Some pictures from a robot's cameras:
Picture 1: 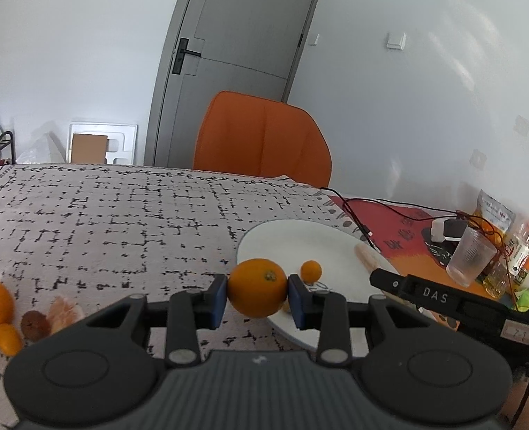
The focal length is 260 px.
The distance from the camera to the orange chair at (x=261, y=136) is 80.6 cm.
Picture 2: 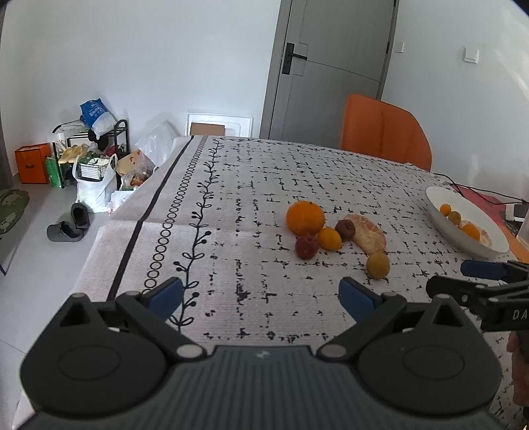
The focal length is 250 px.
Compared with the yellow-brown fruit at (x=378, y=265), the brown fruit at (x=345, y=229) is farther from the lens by 4.5 cm.
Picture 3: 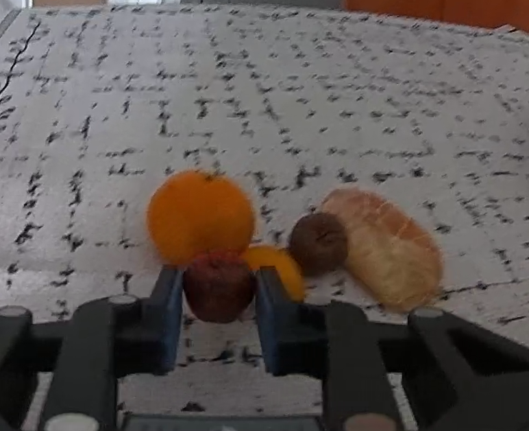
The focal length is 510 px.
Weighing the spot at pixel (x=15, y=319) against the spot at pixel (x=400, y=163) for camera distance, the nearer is the spot at pixel (x=15, y=319).
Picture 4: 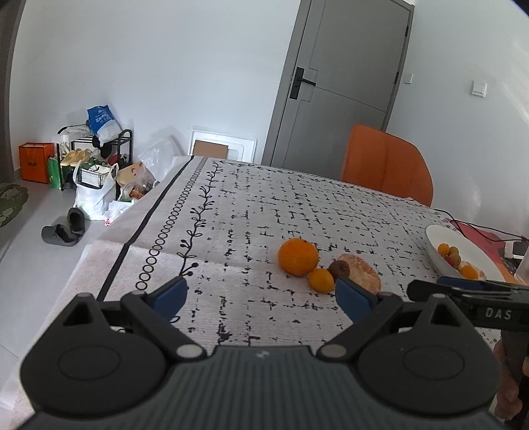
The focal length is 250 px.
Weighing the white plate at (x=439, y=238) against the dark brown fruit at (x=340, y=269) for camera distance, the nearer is the dark brown fruit.
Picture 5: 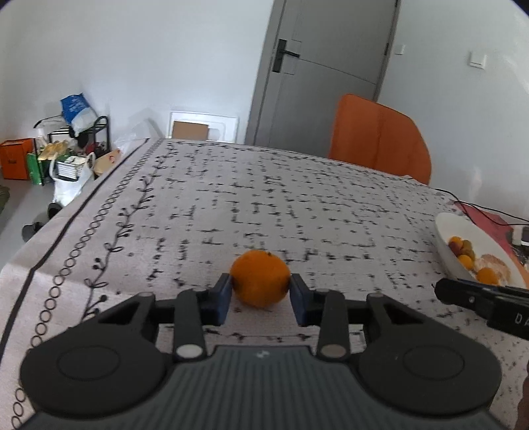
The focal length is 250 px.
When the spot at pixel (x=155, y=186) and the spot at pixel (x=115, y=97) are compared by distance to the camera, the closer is the spot at pixel (x=155, y=186).
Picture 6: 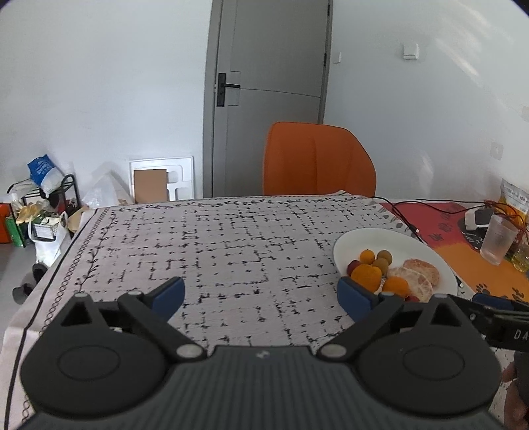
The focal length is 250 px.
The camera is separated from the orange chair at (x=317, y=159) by 88.2 cm.
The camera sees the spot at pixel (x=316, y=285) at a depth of 32.5 cm.
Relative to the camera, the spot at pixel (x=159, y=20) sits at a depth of 111.7 cm.
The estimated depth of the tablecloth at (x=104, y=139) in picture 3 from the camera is 26.6 cm.
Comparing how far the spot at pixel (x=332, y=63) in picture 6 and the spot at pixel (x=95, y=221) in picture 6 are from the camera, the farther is the spot at pixel (x=332, y=63) in picture 6.
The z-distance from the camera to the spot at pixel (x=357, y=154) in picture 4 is 77.1 cm.
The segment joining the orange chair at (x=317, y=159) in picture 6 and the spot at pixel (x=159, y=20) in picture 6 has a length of 142.9 cm.
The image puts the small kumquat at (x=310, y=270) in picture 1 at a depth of 27.9 cm.
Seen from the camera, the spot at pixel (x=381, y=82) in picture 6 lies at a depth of 108.5 cm.
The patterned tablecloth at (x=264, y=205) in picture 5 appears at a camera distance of 28.7 cm.
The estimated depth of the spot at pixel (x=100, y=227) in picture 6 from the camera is 40.4 cm.
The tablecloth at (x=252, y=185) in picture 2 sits 35.6 cm from the camera.
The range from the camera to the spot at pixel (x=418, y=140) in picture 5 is 75.9 cm.
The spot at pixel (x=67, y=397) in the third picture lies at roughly 6.7 cm from the camera.
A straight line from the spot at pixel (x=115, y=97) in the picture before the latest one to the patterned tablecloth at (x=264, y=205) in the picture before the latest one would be 169.3 cm long.
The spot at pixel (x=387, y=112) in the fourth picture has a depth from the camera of 162.4 cm.
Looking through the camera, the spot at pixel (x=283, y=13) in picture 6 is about 129.1 cm away.
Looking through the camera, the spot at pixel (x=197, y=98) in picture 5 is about 144.7 cm away.
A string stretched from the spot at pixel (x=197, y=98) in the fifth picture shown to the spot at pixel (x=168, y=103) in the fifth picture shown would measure 20.4 cm.
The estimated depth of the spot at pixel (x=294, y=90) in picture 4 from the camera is 153.6 cm.
